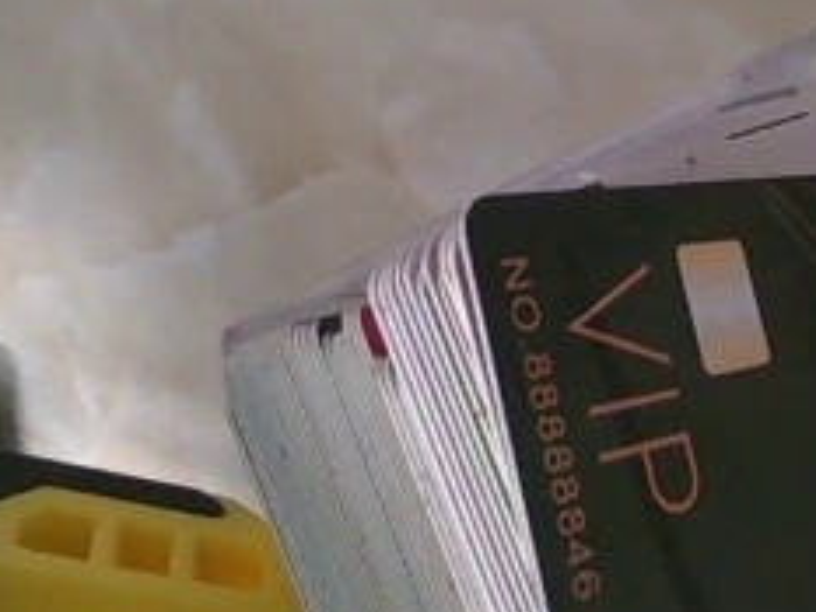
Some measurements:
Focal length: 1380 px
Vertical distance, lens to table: 16.5 centimeters
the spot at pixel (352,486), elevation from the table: 6.3 centimeters
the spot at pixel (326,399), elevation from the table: 6.2 centimeters
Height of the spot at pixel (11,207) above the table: 0.0 centimeters
